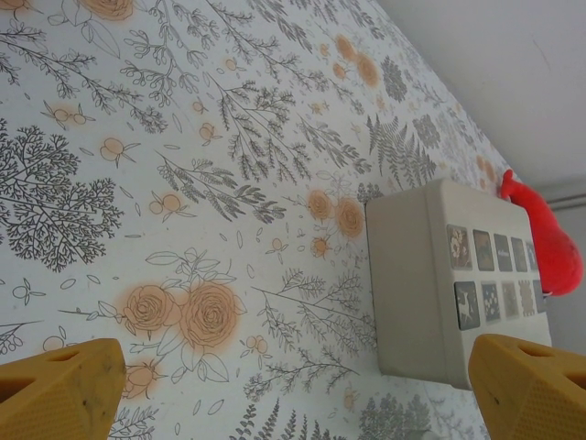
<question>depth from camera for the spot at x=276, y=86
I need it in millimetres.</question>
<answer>Approx. 320 millimetres</answer>
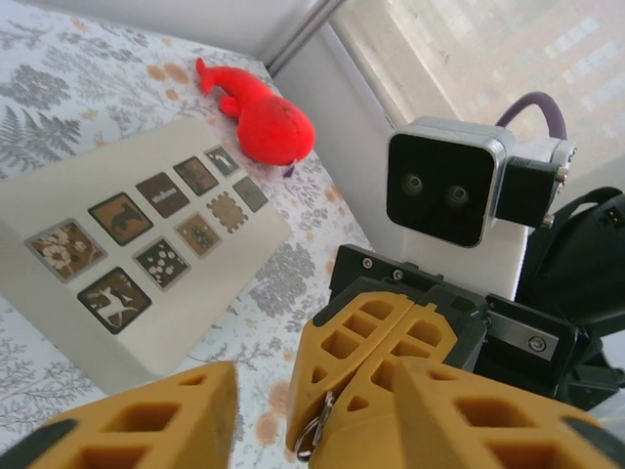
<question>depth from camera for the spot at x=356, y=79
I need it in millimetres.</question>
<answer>Approx. 800 millimetres</answer>
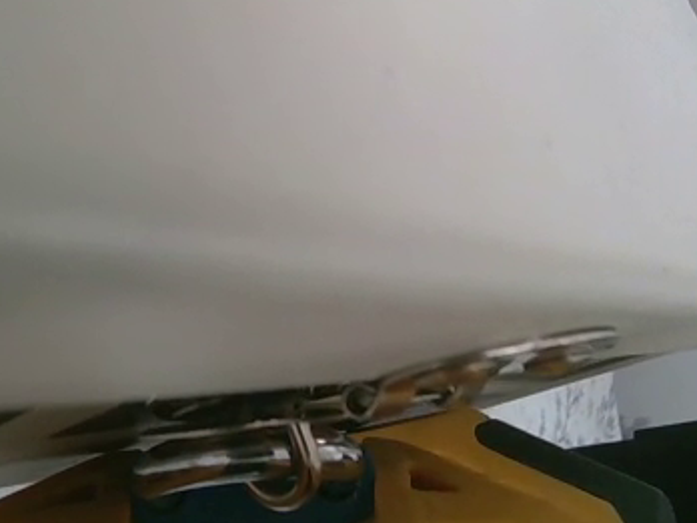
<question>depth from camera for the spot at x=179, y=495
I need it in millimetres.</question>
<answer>Approx. 81 millimetres</answer>
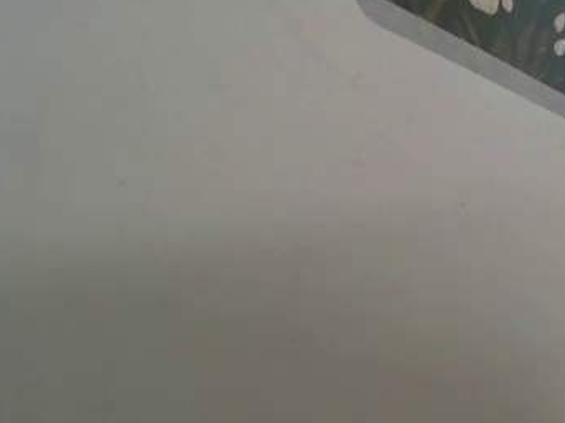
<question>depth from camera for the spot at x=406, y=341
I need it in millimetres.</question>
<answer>Approx. 69 millimetres</answer>
